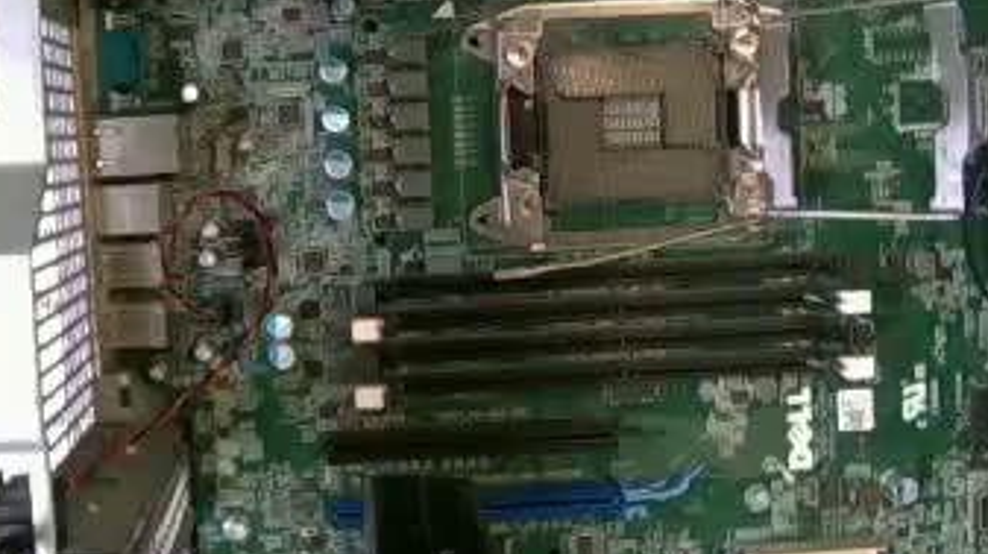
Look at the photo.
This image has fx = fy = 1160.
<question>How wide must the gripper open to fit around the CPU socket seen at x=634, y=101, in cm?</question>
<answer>about 8.5 centimeters</answer>
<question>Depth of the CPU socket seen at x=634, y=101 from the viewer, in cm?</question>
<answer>about 35.8 centimeters</answer>
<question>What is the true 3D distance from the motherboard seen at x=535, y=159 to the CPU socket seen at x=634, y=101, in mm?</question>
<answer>about 36 millimeters</answer>
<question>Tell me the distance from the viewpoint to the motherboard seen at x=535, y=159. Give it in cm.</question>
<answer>about 35.8 centimeters</answer>
